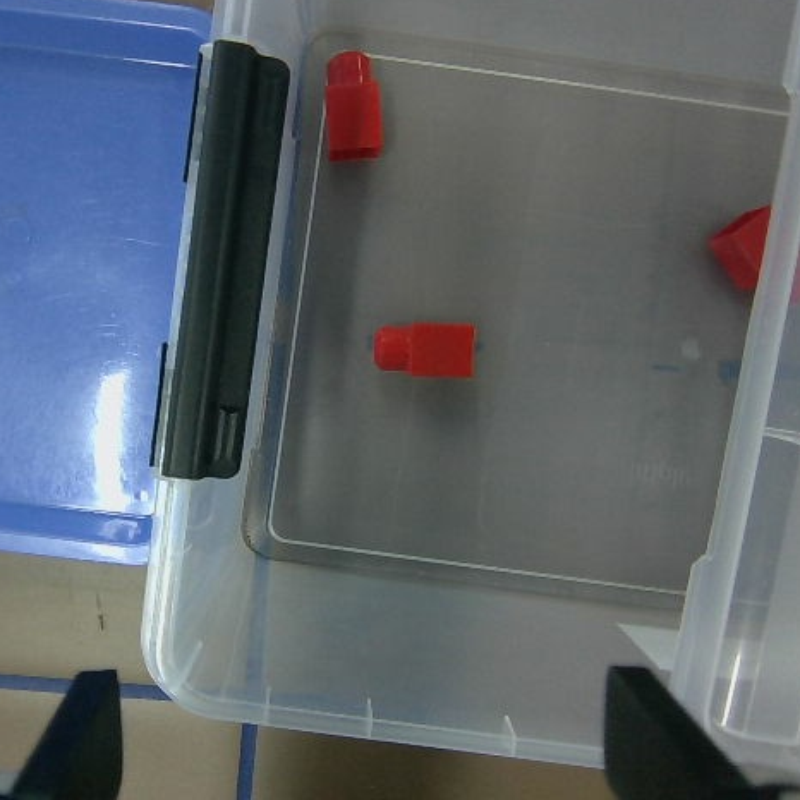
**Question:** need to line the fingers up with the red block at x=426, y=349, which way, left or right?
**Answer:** Right.

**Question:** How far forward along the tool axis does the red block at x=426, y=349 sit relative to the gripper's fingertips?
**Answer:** Roughly 0.31 metres.

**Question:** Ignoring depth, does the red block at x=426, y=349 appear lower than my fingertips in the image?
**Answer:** No.

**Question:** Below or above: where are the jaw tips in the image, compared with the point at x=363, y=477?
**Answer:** Below.

